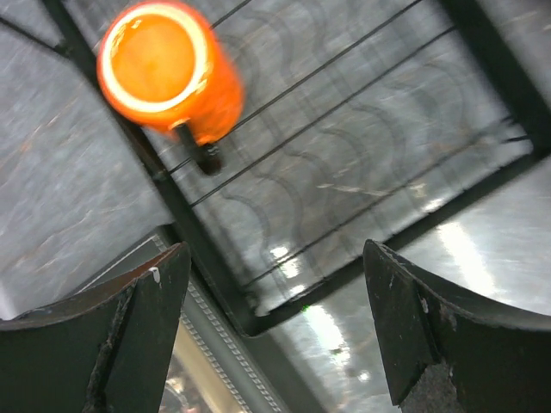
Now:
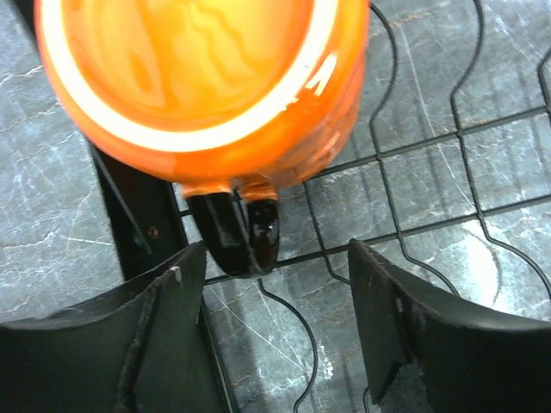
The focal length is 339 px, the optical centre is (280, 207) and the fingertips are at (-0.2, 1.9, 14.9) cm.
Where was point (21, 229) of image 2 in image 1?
[68, 216]
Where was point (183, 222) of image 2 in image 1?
[174, 178]
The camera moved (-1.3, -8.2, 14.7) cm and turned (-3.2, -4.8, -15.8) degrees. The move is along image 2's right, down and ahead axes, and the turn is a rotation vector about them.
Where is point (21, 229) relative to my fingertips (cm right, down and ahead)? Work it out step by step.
Same point in image 1: (68, 216)
Lens distortion: small
With the camera's turn undone = (68, 216) rotated by (3.2, 4.8, 15.8) degrees = (112, 145)
Disparity in x = 112 - 21 = 91 px
Pixels from centre = 112 - 280 = -168 px
Depth = (focal length * move right - pixels from centre * move ahead) / disparity = (339 * (-1.3) - (-168) * 14.7) / 91 = (-440.7 - (-2469.6)) / 91 = 2028.9 / 91 = 22.3 cm
Right of the camera: about -17.3 cm
Down from the camera: about 1.4 cm
From the fingertips = (right, down, depth) - fingertips = (-17.3, 1.4, 22.3) - (-0.2, 1.9, 14.9) = (-17.1, -0.5, 7.4) cm
Between the fingers? no
